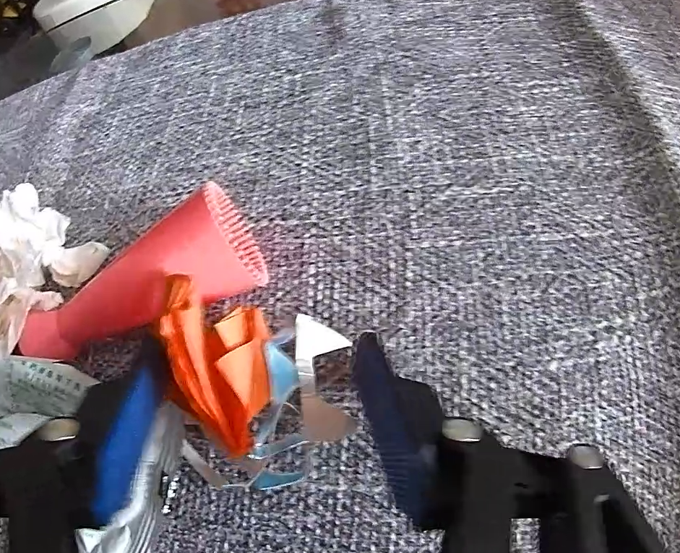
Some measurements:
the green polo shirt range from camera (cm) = not in this picture
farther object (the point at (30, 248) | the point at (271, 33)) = point at (271, 33)
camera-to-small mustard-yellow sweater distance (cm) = not in frame
